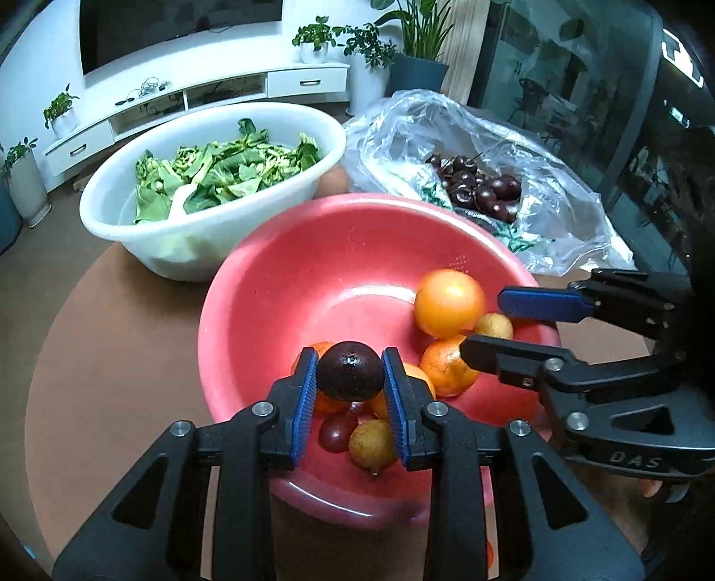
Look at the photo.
Seen from the camera, the dark plum at pixel (351, 371) lies at a depth of 11cm.
The distance from the camera to the red bowl at pixel (286, 286) comes out to 17cm.
Between the spot at pixel (404, 332) and the spot at pixel (521, 144), the nearer to the camera turns out to be the spot at pixel (404, 332).
